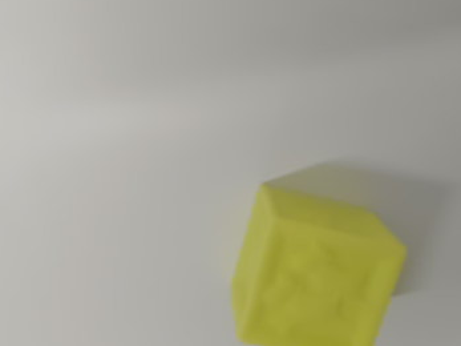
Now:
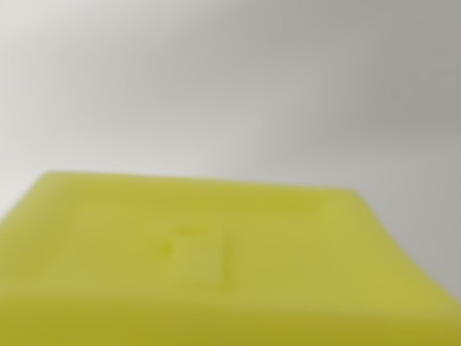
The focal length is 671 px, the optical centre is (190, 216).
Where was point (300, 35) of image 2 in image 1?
[399, 166]
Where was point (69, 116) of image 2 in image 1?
[220, 192]
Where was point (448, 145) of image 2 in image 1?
out of view
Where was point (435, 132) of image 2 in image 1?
out of view
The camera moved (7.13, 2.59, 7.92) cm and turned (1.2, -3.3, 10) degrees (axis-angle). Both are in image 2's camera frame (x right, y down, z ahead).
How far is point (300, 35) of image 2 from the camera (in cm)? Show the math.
Match in image 1: (399, 166)
Lens distortion: small
Corrected for the turn = (399, 166) rotated by (-1.2, 3.3, -10) degrees = (431, 140)
Shift in x = 431 − 300 = 131 px
Pixels from centre = 431 − 190 = 241 px
Depth = (focal length × move right − pixels from centre × move ahead) ÷ shift = (671 × 7.13 − 241 × 7.92) ÷ 131 = (4784.23 − 1908.72) ÷ 131 = 2875.51 ÷ 131 = 22.0 cm
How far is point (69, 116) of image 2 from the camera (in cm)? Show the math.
Match in image 1: (220, 192)
Lens distortion: small
Corrected for the turn = (220, 192) rotated by (-1.2, 3.3, -10) degrees = (255, 198)
Shift in x = 255 − 69 = 186 px
Pixels from centre = 255 − 190 = 65 px
Depth = (focal length × move right − pixels from centre × move ahead) ÷ shift = (671 × 7.13 − 65 × 7.92) ÷ 186 = (4784.23 − 514.8) ÷ 186 = 4269.43 ÷ 186 = 23.0 cm
